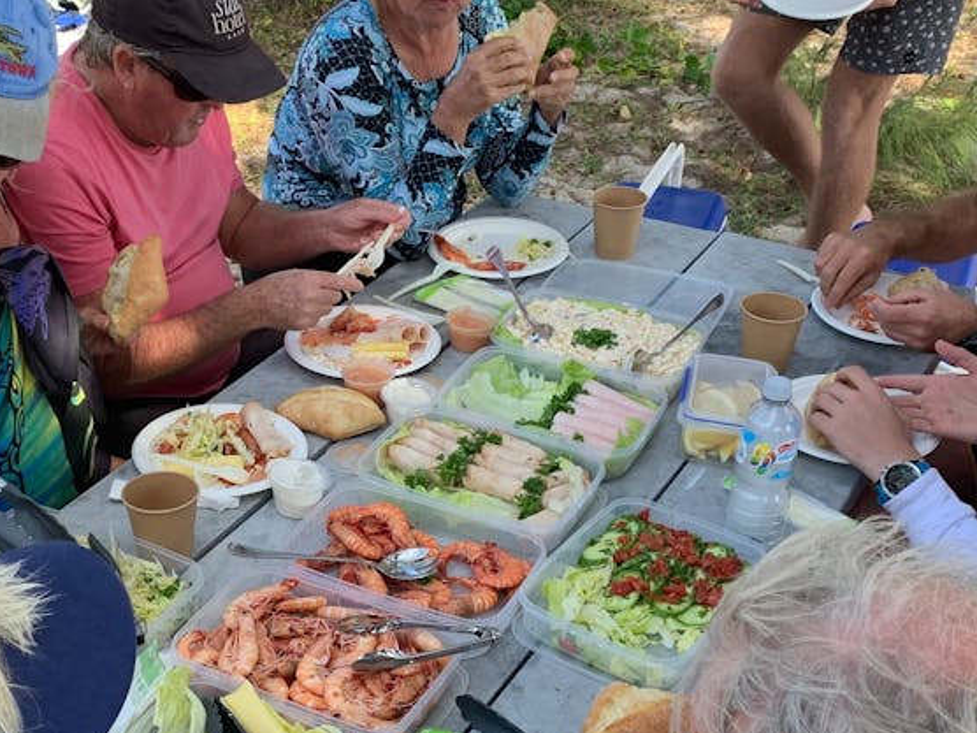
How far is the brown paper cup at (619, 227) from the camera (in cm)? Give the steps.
Endpoints: (619, 185), (619, 261)
Physical size ≈ 21.4 cm
Size in the image = 261 − 185 = 76 px
Focal length ≈ 1280 px
Distance from the camera = focal length × physical size / size in the image = 1280 × 21.4 / 76 = 360.4 cm
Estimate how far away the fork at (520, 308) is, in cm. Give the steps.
Endpoints: (489, 250), (546, 339)
Physical size ≈ 27.1 cm
Size in the image = √((546 − 489)² + (339 − 250)²) = 106 px
Distance from the camera = focal length × physical size / size in the image = 1280 × 27.1 / 106 = 327.2 cm
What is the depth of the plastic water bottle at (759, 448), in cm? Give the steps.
Endpoints: (782, 375), (749, 536)
Physical size ≈ 34.3 cm
Size in the image = √((782 − 749)² + (536 − 375)²) = 164 px
Distance from the camera = focal length × physical size / size in the image = 1280 × 34.3 / 164 = 267.7 cm
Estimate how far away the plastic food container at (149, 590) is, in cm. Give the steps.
Endpoints: (101, 534), (163, 645)
Physical size ≈ 24.7 cm
Size in the image = √((163 − 101)² + (645 − 534)²) = 127 px
Distance from the camera = focal length × physical size / size in the image = 1280 × 24.7 / 127 = 248.9 cm
